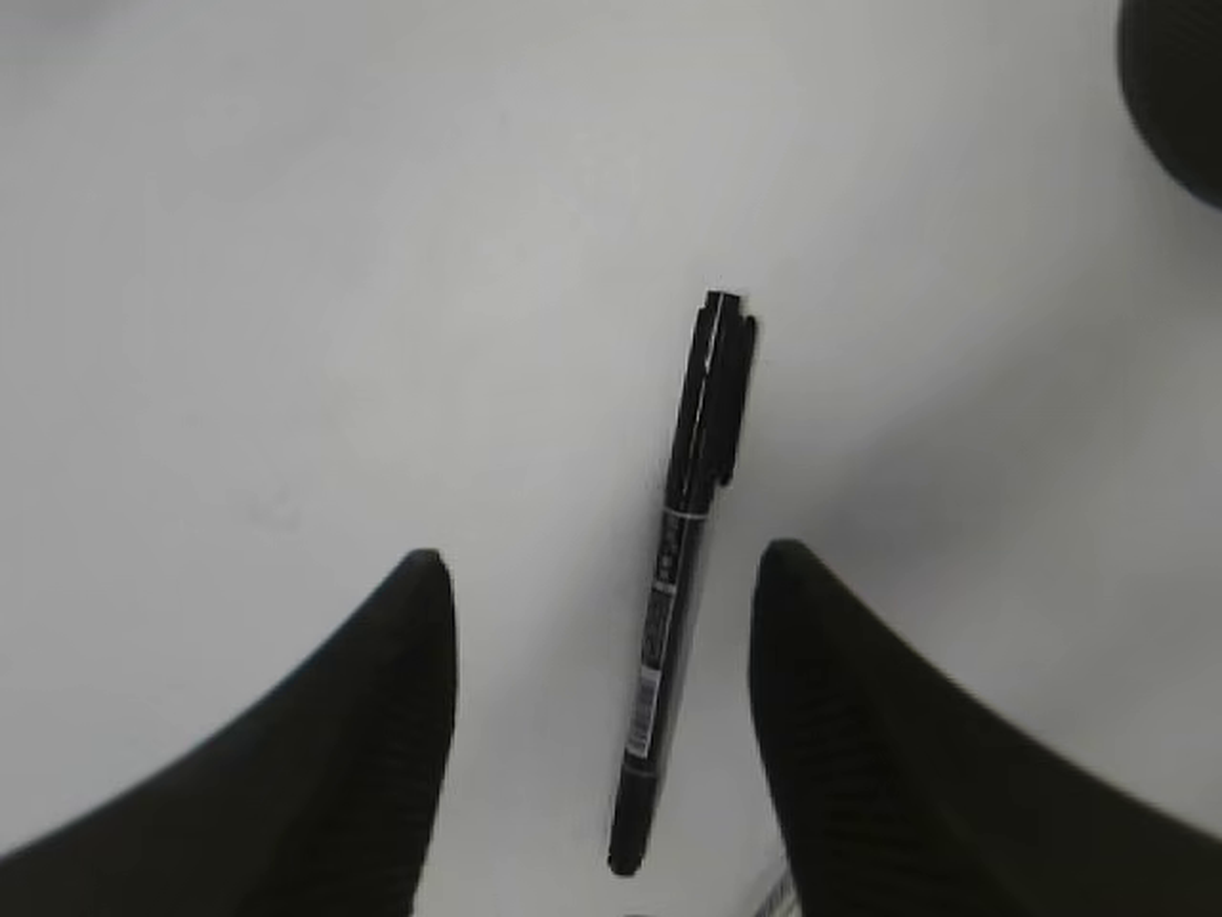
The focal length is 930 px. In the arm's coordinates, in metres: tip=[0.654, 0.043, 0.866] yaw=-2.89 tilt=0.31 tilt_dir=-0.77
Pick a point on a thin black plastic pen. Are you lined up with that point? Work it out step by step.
Thin black plastic pen: at (684, 574)
Going straight down, the gripper lands at: (664, 475)
Offset right in the picture ≈ 0.005 m
Offset up in the picture ≈ -0.022 m
Picture right, in the arm's axes = (cos(yaw), sin(yaw)) = (cos(-2.89), sin(-2.89)) = (-0.969, -0.249)
Picture up, in the arm's axes = (-sin(yaw), cos(yaw)) = (0.249, -0.969)
Move = offset right × picture right + offset up × picture up = 0.005 × (-0.969, -0.249) + (-0.022) × (0.249, -0.969) = (-0.010, 0.020) m
Goal = tip + move = (0.654, 0.043) + (-0.010, 0.020) = (0.644, 0.063) m
Length of the move = √((-0.010)² + 0.020²) = 0.022 m
Lined up (within 0.02 m)? 0.022 ≥ 0.02, so no
